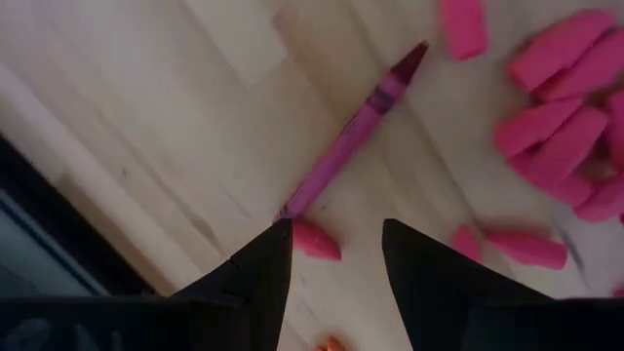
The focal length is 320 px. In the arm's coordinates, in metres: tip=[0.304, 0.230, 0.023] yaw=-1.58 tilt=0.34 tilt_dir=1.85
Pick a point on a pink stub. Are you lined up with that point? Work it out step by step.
Pink stub: pixel (317, 242)
Going straight down, the gripper lands at: (357, 201)
Gap right in the picture ≈ -0.015 m
Gap up in the picture ≈ -0.018 m
Picture right, in the arm's axes = (cos(yaw), sin(yaw)) = (cos(-1.58), sin(-1.58)) = (-0.009, -1.000)
Picture up, in the arm's axes = (-sin(yaw), cos(yaw)) = (1.000, -0.009)
Move = gap right × picture right + gap up × picture up = -0.015 × (-0.009, -1.000) + (-0.018) × (1.000, -0.009) = (-0.018, 0.015) m
Target = tip + move = (0.304, 0.230) + (-0.018, 0.015) = (0.286, 0.245) m
Distance to move = √((-0.018)² + 0.015²) = 0.023 m
Lined up (within 0.02 m)? 0.023 ≥ 0.02, so no
